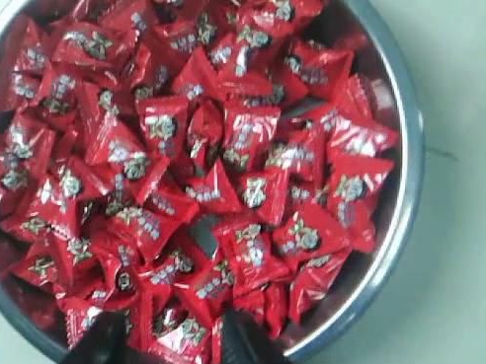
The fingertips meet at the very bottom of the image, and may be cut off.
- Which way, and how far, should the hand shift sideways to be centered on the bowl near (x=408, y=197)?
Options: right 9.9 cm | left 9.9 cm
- right 9.9 cm
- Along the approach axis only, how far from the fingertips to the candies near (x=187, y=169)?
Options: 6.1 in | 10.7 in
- 6.1 in
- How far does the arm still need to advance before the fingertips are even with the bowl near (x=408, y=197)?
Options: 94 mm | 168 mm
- 94 mm
